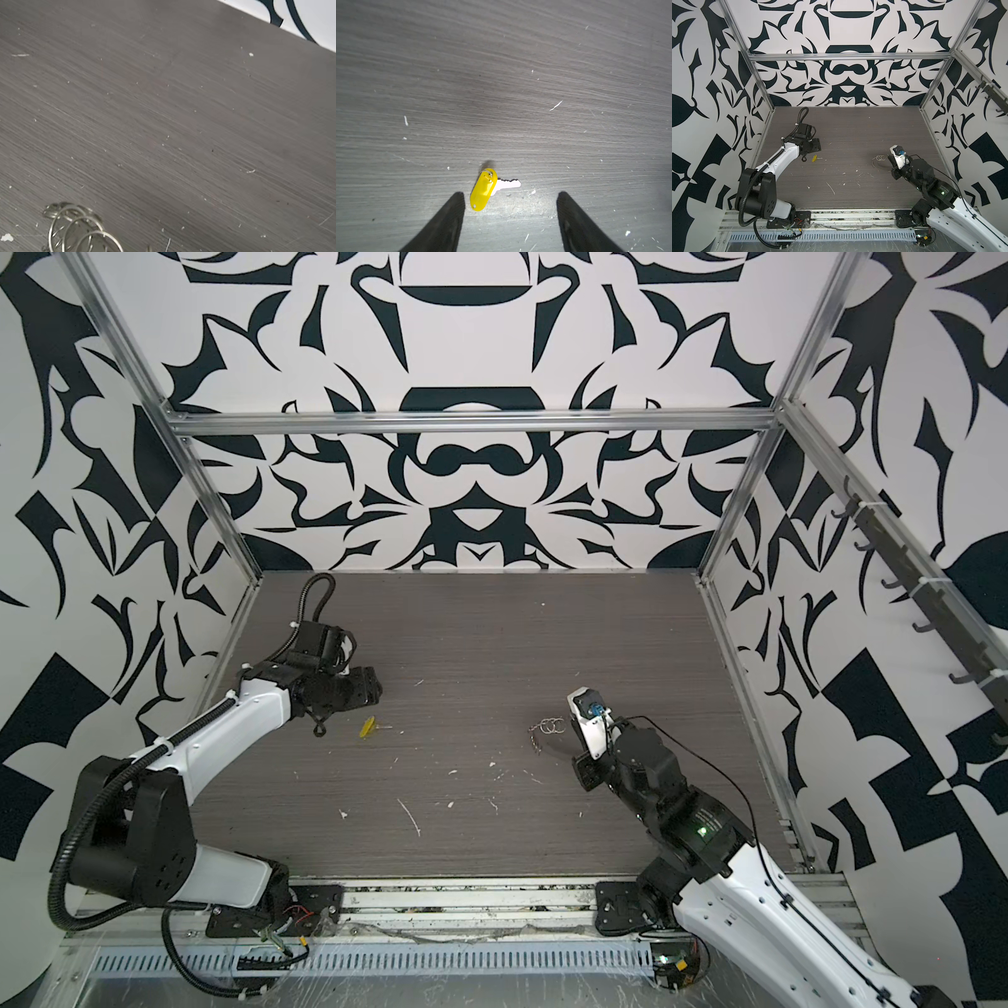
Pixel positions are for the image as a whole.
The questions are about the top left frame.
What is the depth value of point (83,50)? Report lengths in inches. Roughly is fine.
17
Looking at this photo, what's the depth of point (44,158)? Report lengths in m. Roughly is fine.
0.33
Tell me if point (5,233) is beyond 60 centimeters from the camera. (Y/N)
N
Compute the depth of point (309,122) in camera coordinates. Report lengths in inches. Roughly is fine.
17
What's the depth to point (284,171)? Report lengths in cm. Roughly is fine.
38
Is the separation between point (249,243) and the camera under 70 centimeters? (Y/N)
Y
